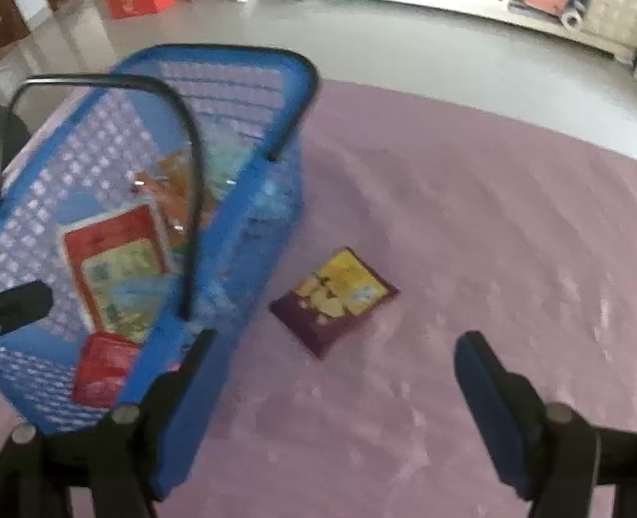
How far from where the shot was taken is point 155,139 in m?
0.31

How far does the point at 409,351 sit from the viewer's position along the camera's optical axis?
25.1 cm

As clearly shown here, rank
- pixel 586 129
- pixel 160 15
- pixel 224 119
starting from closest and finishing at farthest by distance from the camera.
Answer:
pixel 224 119 < pixel 586 129 < pixel 160 15

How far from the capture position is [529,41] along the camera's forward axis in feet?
3.47

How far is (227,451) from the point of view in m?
0.23

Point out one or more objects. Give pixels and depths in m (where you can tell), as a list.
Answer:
- basket (270, 185)
- pink cloth (560, 260): 0.263 m
- small red pack (103, 368): 0.208 m

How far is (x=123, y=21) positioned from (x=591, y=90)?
202.6cm

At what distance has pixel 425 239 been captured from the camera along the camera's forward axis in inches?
11.28

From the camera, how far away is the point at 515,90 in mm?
949

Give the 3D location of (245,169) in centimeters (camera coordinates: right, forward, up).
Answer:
(-3.9, 19.6, 4.6)

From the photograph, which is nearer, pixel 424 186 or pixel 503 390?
pixel 503 390

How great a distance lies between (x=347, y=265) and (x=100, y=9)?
2.35 metres

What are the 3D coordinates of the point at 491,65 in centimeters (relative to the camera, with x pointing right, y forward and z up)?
(53.4, 100.5, 59.5)

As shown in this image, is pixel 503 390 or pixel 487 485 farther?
pixel 487 485

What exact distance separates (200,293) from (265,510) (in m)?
0.15

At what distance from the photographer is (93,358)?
0.688ft

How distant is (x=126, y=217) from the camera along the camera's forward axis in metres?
0.27

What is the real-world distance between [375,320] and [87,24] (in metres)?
2.26
